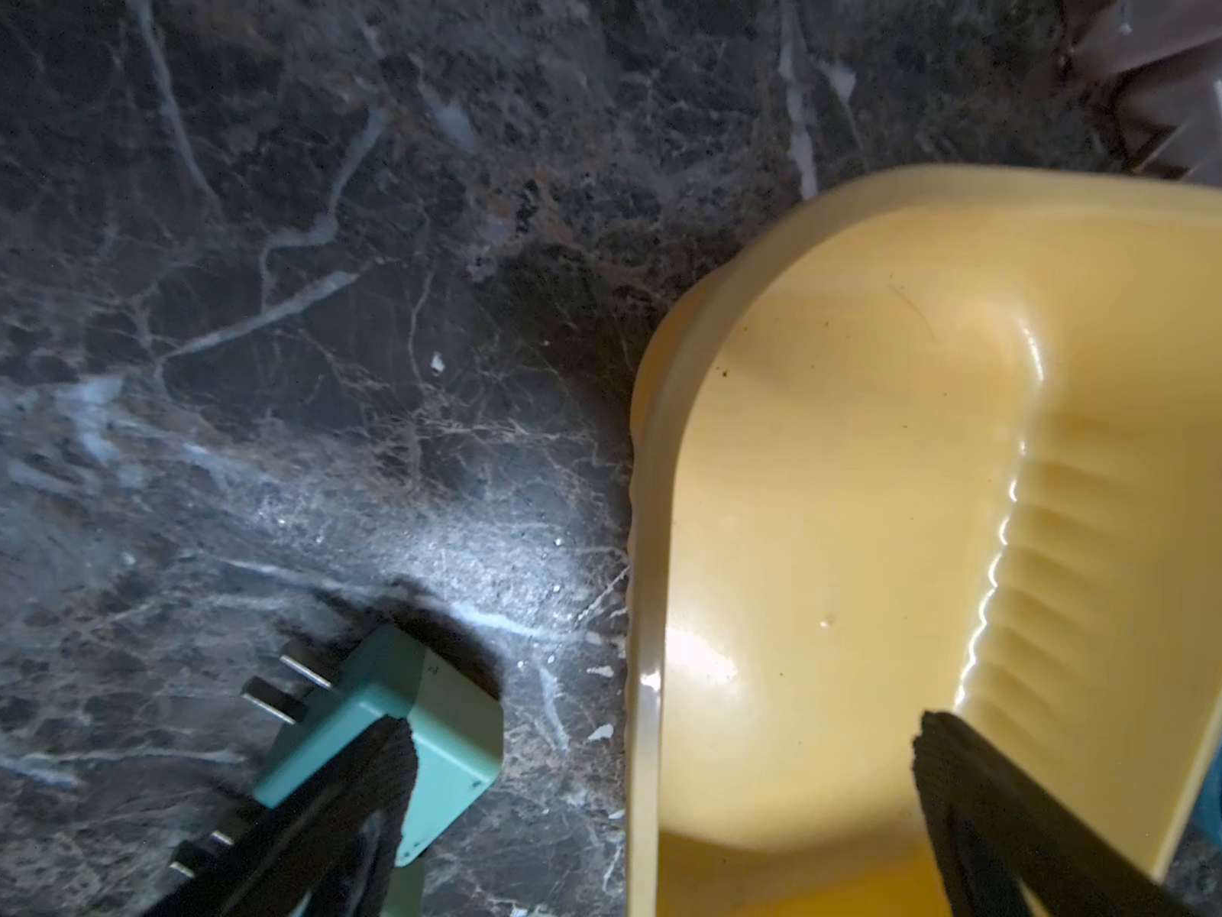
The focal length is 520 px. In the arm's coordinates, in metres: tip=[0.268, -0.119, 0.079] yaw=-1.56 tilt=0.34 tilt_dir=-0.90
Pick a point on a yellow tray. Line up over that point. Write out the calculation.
Yellow tray: pixel (889, 477)
Going straight down, the gripper lands at: (659, 739)
Gap right in the image ≈ 0.094 m
Gap up in the image ≈ 0.021 m
Image right, in the arm's axes = (cos(yaw), sin(yaw)) = (cos(-1.56), sin(-1.56)) = (0.011, -1.000)
Image up, in the arm's axes = (-sin(yaw), cos(yaw)) = (1.000, 0.011)
Move = gap right · image right + gap up · image up = 0.094 · (0.011, -1.000) + 0.021 · (1.000, 0.011) = (0.022, -0.094) m
Goal = tip + move = (0.268, -0.119) + (0.022, -0.094) = (0.290, -0.213) m
Distance to move = √(0.022² + (-0.094)²) = 0.097 m
Lined up to begin with (within 0.02 m)? 0.097 ≥ 0.02, so no
